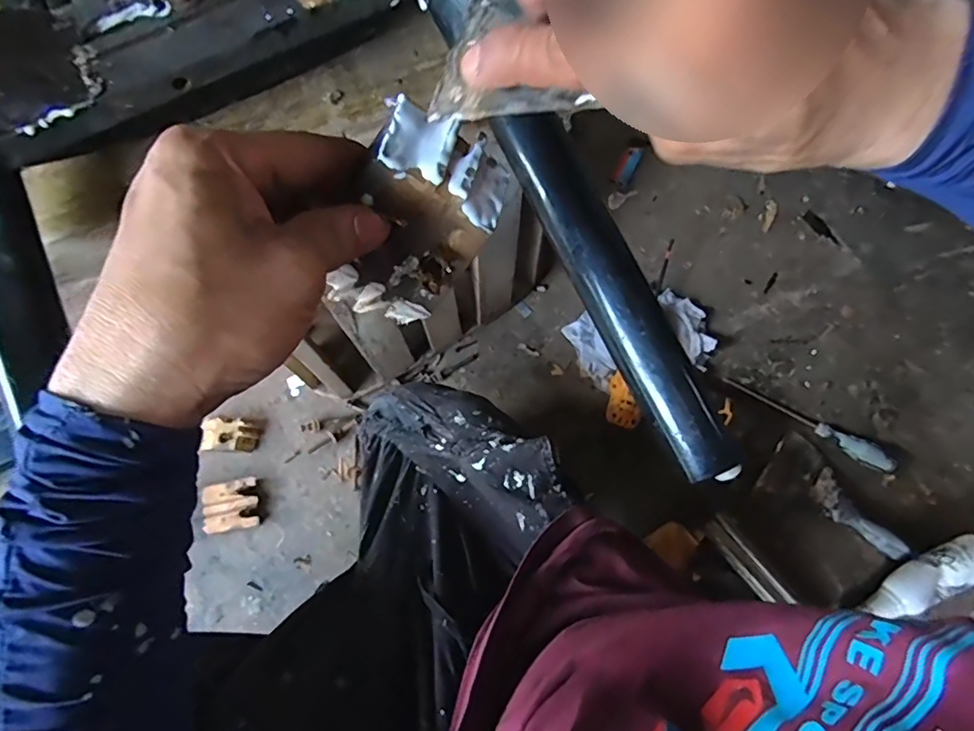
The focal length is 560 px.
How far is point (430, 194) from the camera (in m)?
0.249
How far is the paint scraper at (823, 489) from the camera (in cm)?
77.9
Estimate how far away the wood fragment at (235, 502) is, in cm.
78.1
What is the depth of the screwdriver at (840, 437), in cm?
80.9
